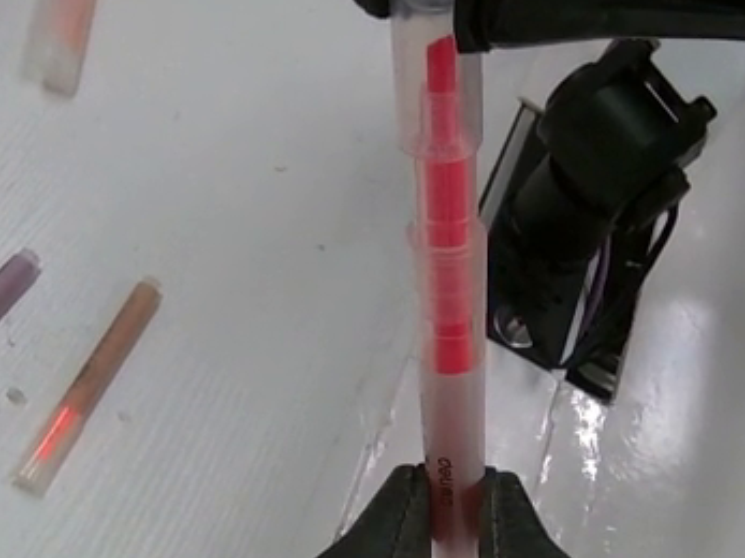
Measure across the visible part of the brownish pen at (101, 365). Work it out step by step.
Real size ≈ 11.8 cm
Opposite edges: (26, 488), (153, 282)
Apparent size = √((153 - 26)² + (488 - 282)²) = 242 px
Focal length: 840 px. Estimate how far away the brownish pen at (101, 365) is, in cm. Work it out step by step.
Depth = focal length · real size / apparent size = 840 · 11.8 / 242 = 41.0 cm
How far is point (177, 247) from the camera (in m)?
0.440
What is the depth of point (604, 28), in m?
0.110
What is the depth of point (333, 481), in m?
0.428
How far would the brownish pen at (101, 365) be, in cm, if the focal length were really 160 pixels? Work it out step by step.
Depth = focal length · real size / apparent size = 160 · 11.8 / 242 = 7.8 cm
